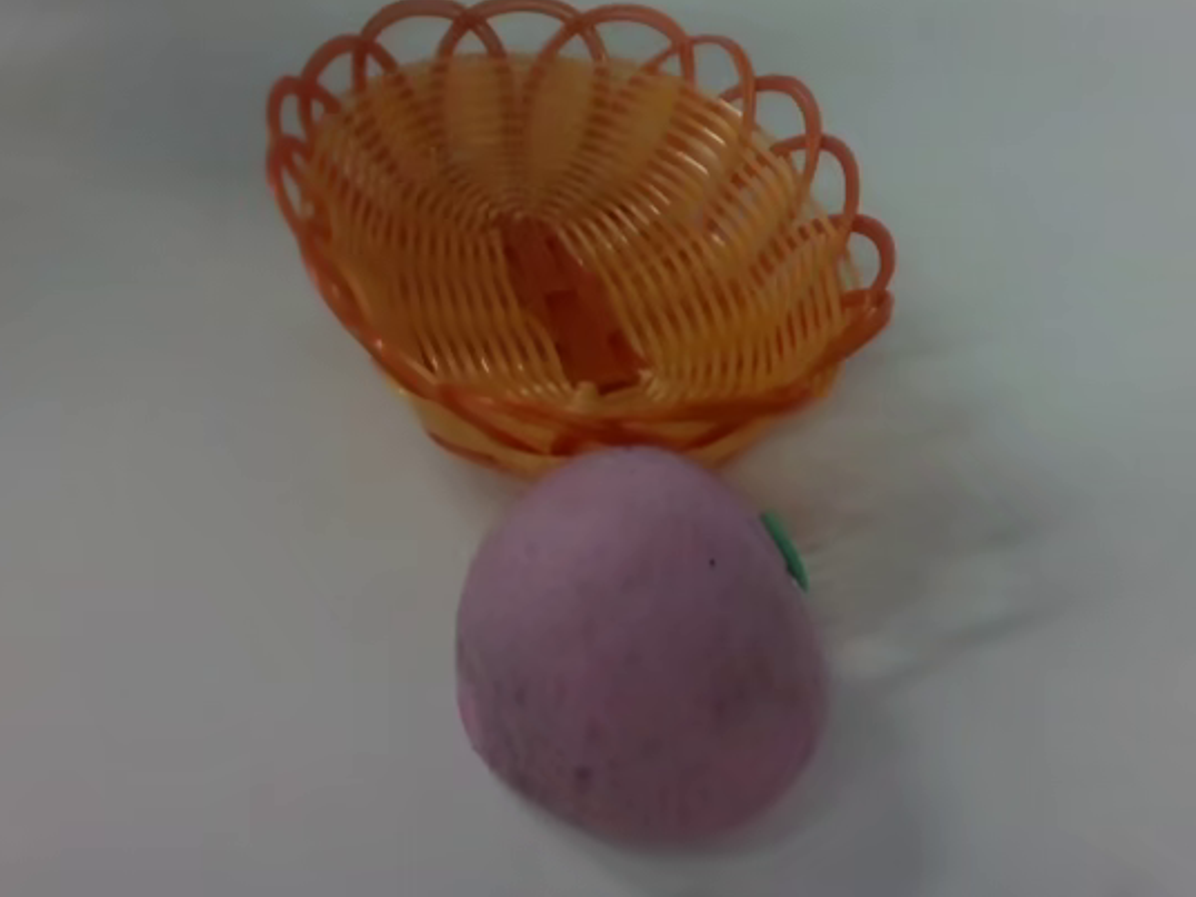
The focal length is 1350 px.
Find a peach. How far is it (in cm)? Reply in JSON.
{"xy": [637, 674], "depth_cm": 20.7}
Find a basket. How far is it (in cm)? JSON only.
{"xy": [576, 262], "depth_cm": 33.1}
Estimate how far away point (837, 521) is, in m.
0.279
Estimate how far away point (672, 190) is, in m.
0.337
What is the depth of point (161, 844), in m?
0.218
